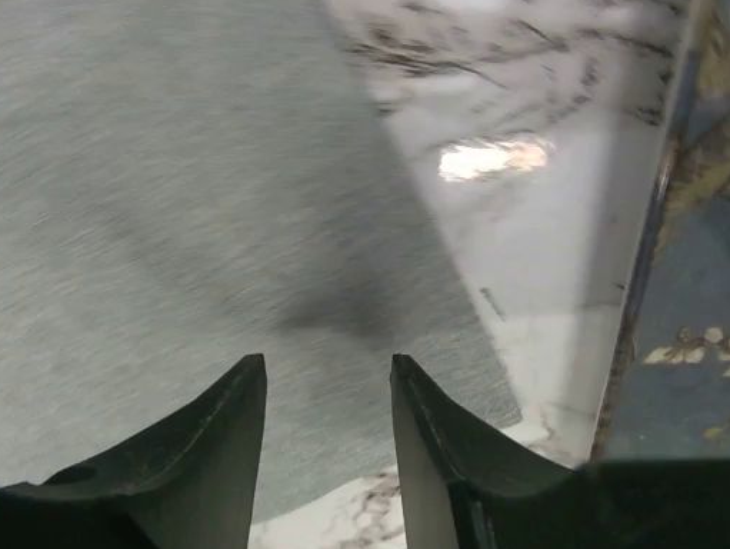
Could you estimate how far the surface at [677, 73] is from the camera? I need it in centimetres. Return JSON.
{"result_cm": 12.9}
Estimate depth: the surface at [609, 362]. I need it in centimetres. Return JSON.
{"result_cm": 17.3}
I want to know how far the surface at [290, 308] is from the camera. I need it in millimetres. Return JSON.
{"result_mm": 162}
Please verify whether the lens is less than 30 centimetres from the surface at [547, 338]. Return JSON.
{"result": true}
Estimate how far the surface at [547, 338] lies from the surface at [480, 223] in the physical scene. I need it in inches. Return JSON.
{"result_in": 1.8}
